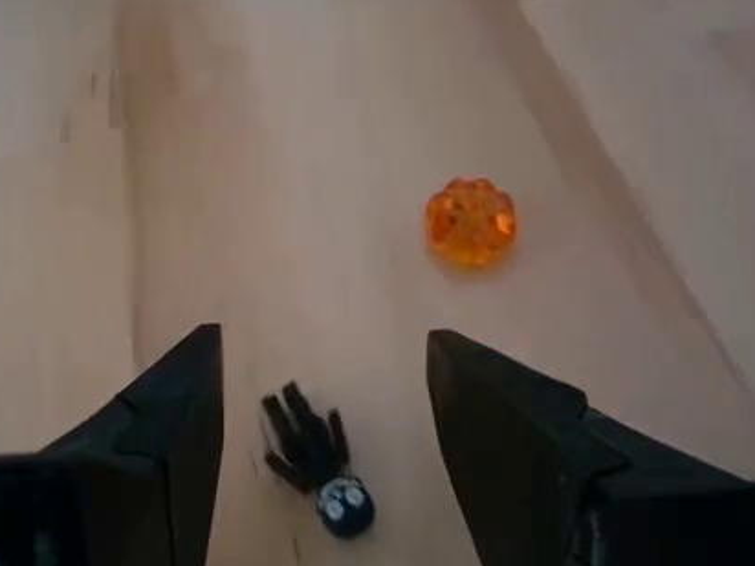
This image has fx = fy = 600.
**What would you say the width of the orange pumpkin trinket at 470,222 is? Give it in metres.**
0.024 metres

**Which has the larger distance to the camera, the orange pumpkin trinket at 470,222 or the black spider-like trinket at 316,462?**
the orange pumpkin trinket

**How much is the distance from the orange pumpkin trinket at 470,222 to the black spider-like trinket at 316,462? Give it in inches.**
2.8 inches

